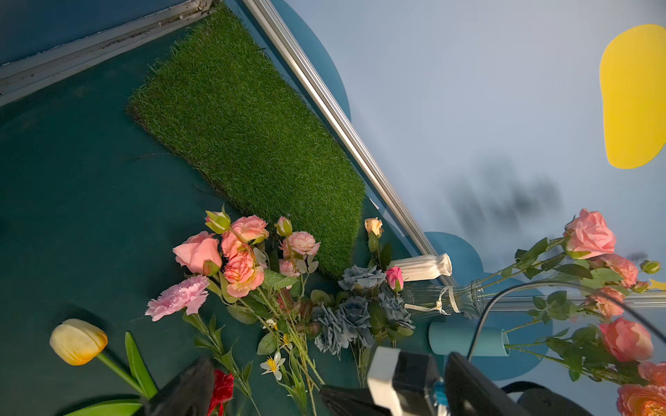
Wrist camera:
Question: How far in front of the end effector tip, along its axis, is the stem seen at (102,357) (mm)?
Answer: Something like 100 mm.

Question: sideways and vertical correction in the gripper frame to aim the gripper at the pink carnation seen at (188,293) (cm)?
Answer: It's 16.2 cm left and 10.0 cm down.

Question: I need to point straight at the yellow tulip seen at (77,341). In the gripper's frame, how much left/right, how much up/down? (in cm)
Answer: It's 24.8 cm left and 11.1 cm down.

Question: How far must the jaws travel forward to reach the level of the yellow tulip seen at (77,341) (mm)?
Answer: 94 mm ahead.

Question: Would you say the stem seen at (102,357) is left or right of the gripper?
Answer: Left, judging by the image.

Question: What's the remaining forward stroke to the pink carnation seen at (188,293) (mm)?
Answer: 144 mm along the approach axis.

